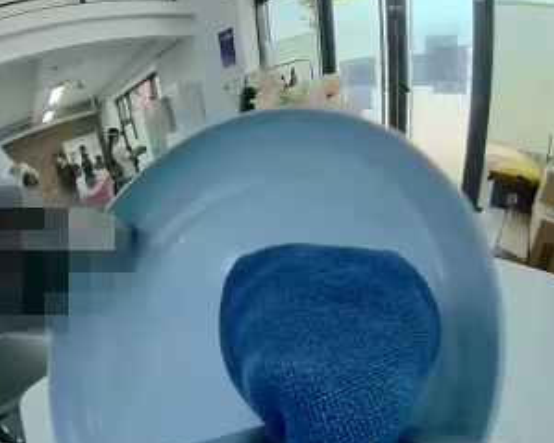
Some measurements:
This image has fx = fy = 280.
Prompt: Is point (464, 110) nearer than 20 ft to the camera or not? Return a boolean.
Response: True

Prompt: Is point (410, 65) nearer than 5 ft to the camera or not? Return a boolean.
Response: False

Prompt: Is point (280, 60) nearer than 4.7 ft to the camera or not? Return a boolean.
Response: False

